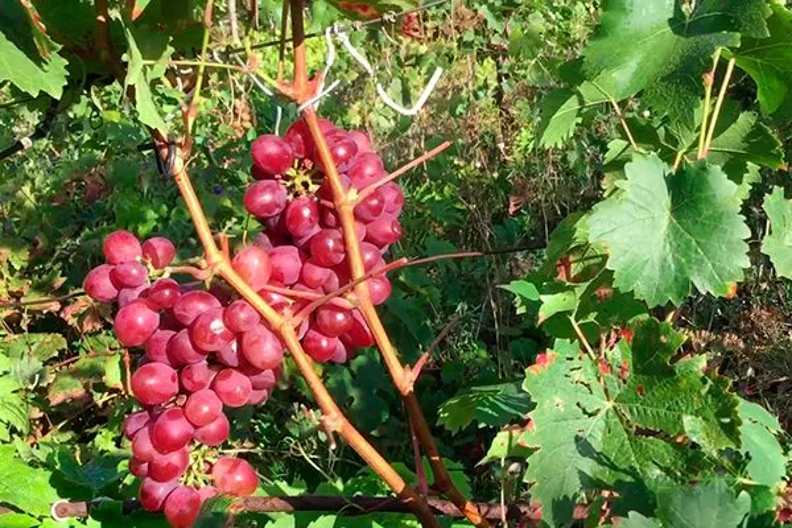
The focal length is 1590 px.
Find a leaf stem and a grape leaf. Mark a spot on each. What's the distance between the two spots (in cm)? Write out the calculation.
Leaf stem: at (708, 99), depth ≈ 96.5 cm
Grape leaf: at (672, 231), depth ≈ 92.6 cm
Gap across the image ≈ 8.6 cm
Depth gap = 96.5 - 92.6 = 3.9 cm
Distance = √(gap across the image² + depth gap²) = √(8.6² + 3.9²) = 9.4 cm
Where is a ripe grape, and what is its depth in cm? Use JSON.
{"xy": [135, 322], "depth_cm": 90.1}
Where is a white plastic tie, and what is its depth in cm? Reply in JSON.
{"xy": [382, 89], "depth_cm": 91.8}
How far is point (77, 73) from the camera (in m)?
1.00
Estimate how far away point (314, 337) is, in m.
0.92
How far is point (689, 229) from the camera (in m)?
0.92
